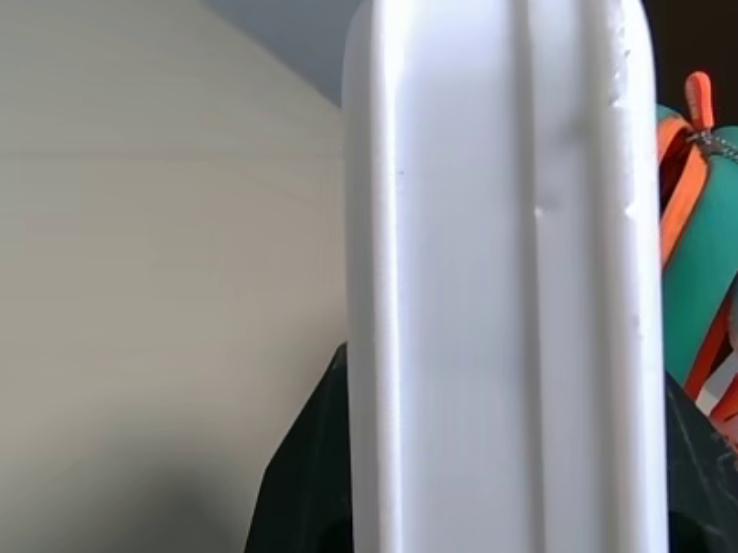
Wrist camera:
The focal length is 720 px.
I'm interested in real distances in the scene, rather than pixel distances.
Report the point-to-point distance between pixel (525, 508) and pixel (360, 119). 4.2 centimetres
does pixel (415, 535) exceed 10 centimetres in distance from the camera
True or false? false
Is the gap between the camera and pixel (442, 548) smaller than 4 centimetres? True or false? false
